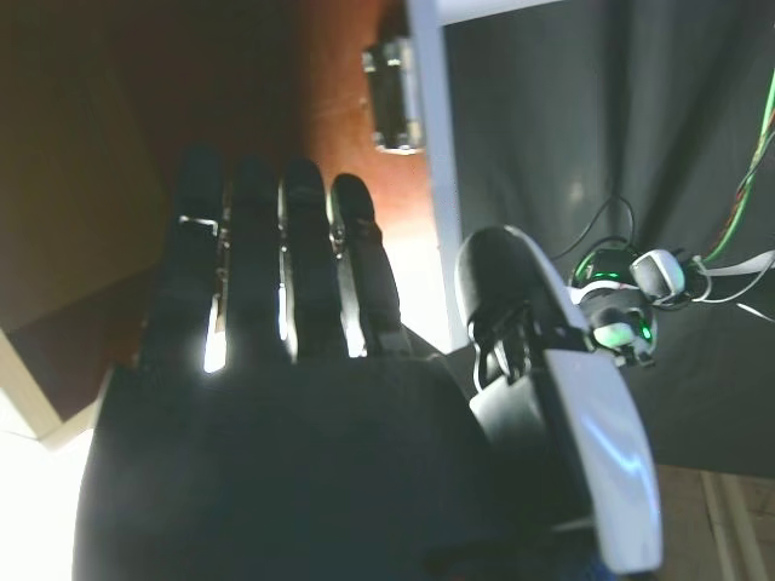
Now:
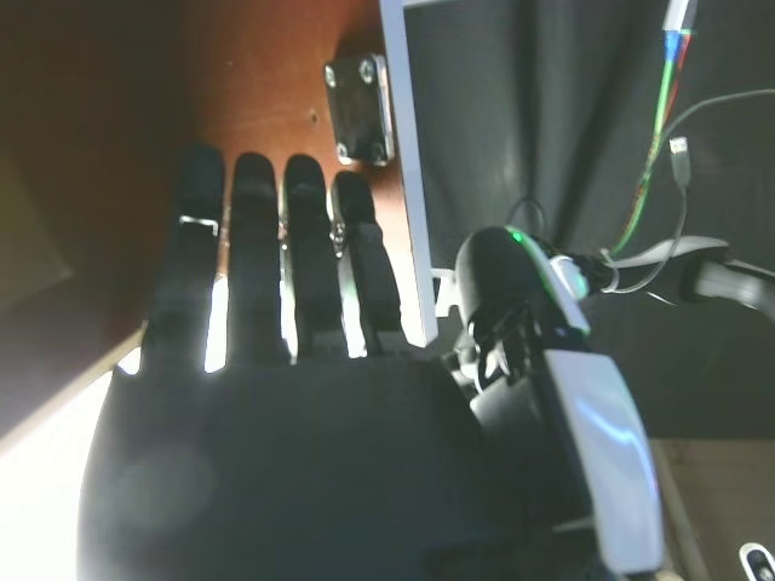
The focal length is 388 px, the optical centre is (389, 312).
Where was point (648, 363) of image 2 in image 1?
[737, 388]
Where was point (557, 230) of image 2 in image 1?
[642, 237]
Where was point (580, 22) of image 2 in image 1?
[679, 19]
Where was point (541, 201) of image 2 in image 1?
[631, 203]
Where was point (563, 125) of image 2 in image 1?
[655, 126]
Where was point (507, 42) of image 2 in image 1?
[599, 42]
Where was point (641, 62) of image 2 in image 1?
[746, 59]
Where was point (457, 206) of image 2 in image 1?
[535, 208]
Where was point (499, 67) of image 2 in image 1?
[588, 67]
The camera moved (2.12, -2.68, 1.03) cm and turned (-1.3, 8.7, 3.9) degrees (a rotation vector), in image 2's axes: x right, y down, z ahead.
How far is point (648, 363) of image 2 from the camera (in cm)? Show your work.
In image 1: (737, 388)
Lens distortion: too large to triangulate
Depth ≈ 101.1 cm
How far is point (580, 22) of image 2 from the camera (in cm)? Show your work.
In image 1: (679, 19)
Lens distortion: too large to triangulate
Depth ≈ 65.9 cm
